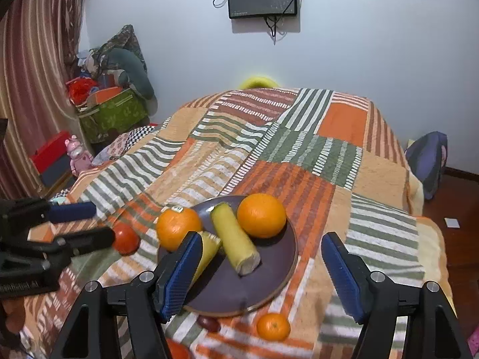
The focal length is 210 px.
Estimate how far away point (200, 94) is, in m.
1.34
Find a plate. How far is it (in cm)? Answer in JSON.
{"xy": [221, 293], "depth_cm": 21.8}
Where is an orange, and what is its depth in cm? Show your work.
Location: (262, 217)
Edges: (239, 205), (283, 227)
Size in pixels = sqrt((283 - 239)^2 + (227 - 205)^2) = 49 px
Physical size: about 6.3 cm
Distance = focal length * physical size / size in pixels = 210 * 6.3 / 49 = 27.0 cm
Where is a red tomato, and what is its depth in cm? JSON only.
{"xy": [126, 242], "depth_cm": 25.8}
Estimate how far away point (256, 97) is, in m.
0.56
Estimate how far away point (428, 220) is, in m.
0.28
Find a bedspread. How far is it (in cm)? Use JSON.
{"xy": [323, 151], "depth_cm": 40.2}
